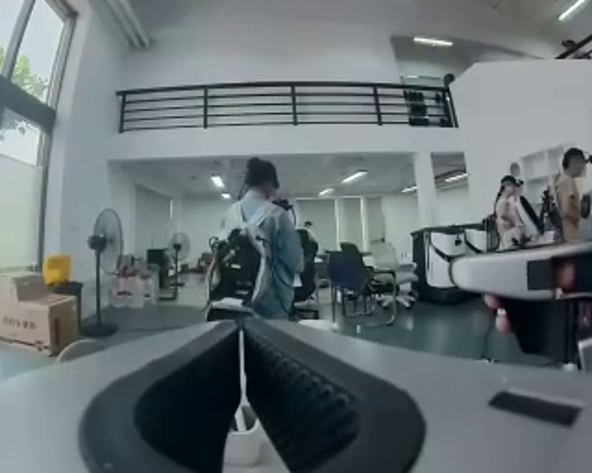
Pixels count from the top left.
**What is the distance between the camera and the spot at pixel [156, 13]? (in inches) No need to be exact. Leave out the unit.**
142

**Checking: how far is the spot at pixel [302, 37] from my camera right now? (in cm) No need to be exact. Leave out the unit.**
405

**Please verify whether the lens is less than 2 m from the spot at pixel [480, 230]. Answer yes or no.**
no

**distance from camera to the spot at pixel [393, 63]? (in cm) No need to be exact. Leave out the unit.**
432

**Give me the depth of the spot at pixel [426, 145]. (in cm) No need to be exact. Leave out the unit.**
432

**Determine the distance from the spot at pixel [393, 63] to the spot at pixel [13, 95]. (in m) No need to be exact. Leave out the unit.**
5.65

